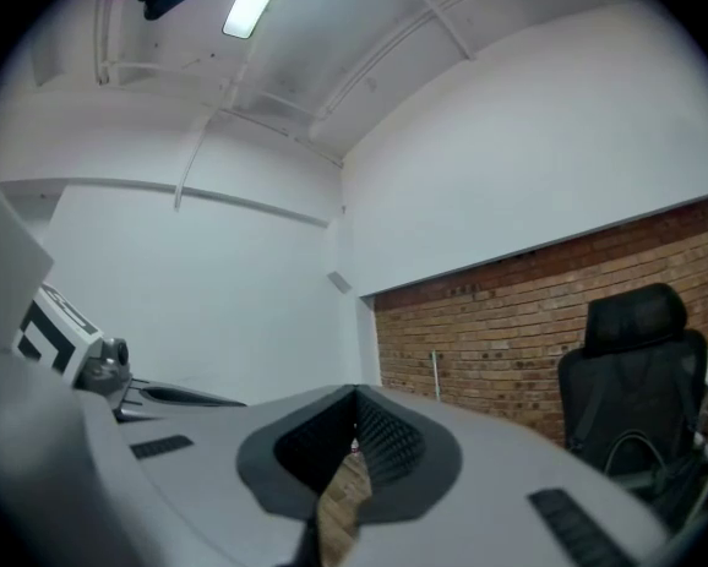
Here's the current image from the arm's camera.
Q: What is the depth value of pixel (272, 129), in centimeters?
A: 144.9 cm.
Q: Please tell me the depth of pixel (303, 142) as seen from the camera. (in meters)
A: 1.640 m.
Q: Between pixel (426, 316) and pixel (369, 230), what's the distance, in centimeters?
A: 82.8 cm.
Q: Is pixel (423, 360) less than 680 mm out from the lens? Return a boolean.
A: False
